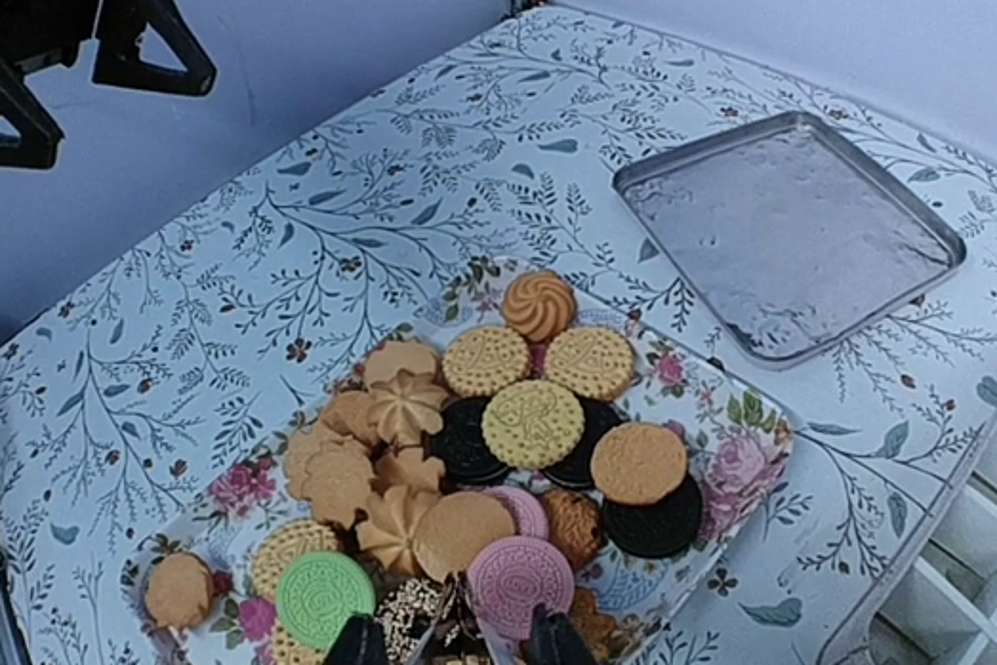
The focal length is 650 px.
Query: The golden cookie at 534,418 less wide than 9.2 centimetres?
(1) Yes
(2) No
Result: (1) Yes
